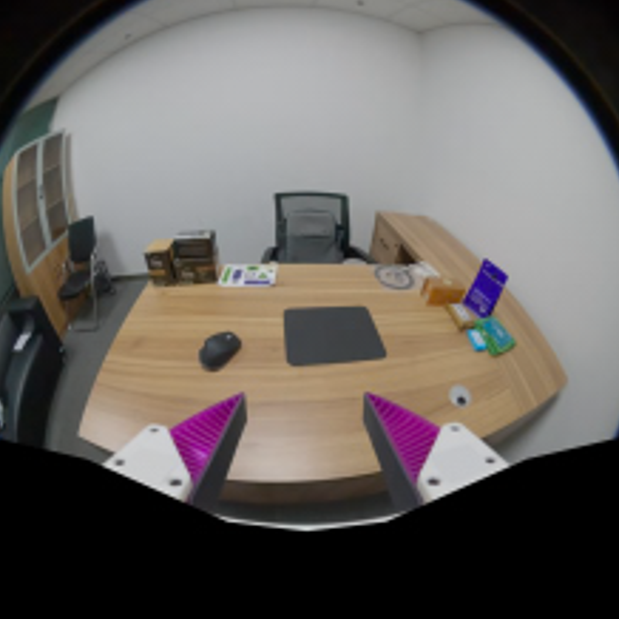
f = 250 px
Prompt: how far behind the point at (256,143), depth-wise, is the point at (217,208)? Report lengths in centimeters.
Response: Around 29.0 cm deeper.

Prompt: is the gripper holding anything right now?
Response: No, the jaws are open with nothing between them.

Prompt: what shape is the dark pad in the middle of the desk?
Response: It's a flat rectangle with rounded corners.

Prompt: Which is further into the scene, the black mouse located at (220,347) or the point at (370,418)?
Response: The black mouse located at (220,347) is further away.

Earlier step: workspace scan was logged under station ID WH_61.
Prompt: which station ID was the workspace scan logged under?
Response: The scan was logged under station ID WH_61.

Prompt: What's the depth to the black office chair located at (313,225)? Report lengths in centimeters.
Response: It's roughly 123.7 cm from the lens.

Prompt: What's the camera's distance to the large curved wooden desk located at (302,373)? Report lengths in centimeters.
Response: Around 56.1 cm.

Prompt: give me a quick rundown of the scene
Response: It's an office with plain light walls and a wood-finish desk in front of the gripper. Small boxes, a mouse and a few colourful packets are spread over the desk, and a mesh-backed chair is on the far side. A cabinet with glass doors and another chair are off to the left.

